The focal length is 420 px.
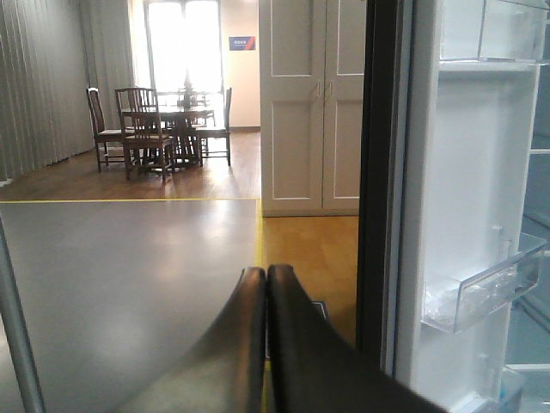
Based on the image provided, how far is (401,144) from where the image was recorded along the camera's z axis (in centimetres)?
59.4

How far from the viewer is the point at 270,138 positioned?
3.361m

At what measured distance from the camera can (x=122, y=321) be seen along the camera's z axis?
1.980m

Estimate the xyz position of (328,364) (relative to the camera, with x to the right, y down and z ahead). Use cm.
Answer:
(1.1, 2.9, 7.0)

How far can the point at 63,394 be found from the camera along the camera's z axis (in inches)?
59.55

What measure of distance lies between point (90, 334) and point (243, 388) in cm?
206.3

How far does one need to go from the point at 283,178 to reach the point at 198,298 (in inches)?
59.47

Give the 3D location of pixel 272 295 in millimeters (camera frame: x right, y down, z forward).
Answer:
(2, 25, 97)

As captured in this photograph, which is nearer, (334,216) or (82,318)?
(82,318)

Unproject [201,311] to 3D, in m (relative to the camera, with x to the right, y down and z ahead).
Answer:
(-0.301, 0.594, 2.048)

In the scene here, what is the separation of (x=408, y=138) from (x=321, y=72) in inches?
108.38

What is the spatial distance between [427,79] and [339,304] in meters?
1.701

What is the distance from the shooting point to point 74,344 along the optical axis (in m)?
1.809

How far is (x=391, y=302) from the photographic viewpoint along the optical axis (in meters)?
0.639

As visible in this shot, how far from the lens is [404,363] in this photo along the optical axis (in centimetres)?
65.3

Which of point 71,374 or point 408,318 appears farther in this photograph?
point 71,374

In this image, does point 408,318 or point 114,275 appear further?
point 114,275

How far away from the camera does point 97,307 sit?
2.107 m

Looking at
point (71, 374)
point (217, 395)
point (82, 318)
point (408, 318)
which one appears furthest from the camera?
point (82, 318)

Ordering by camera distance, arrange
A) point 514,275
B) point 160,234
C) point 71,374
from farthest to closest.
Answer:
point 160,234 > point 71,374 > point 514,275

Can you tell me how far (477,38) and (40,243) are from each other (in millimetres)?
3103

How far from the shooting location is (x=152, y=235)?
3.116 m

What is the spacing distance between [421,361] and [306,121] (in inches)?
107.36
